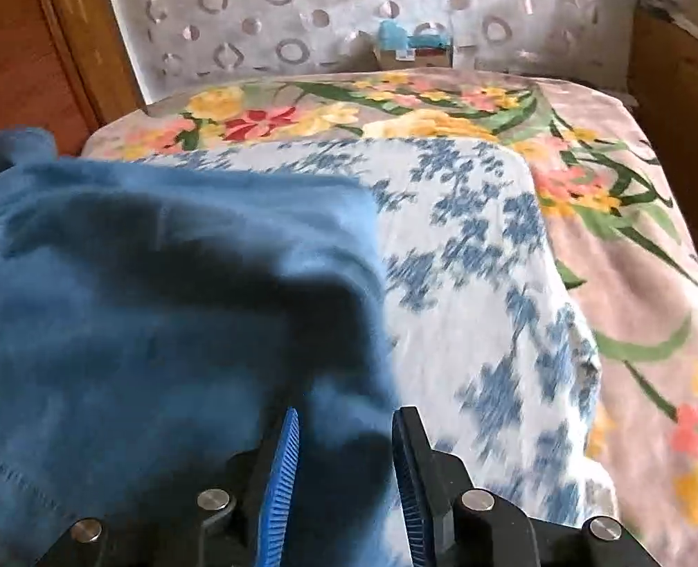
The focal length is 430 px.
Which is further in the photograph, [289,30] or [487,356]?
[289,30]

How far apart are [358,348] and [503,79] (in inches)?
46.08

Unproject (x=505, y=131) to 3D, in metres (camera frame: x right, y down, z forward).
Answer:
(0.338, -0.335, 0.854)

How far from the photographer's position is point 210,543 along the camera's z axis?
0.066 meters

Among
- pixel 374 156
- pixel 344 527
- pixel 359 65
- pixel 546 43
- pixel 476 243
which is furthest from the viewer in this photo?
pixel 359 65

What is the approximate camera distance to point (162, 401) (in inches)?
6.03

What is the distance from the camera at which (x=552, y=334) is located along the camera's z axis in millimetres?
192

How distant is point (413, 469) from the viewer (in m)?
0.091

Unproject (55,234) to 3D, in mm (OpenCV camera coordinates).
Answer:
(-163, -31, 200)

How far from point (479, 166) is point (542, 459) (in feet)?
0.715

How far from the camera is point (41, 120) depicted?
34.23 inches

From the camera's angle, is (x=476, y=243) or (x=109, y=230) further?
(x=476, y=243)

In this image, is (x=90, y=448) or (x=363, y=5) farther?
(x=363, y=5)

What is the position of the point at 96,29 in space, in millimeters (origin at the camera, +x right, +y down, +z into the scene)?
(-1146, -1199, 1482)

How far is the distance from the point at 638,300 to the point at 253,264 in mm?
549

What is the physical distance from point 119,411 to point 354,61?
1834 mm

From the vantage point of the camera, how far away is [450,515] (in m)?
0.073

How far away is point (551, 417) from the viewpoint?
0.163m

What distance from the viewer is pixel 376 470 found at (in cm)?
12.8

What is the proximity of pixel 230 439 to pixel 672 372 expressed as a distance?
0.526 meters

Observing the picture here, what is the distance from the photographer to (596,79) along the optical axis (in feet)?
4.743

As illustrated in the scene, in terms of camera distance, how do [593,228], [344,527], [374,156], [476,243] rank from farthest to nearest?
[593,228]
[374,156]
[476,243]
[344,527]

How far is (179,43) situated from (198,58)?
0.128m
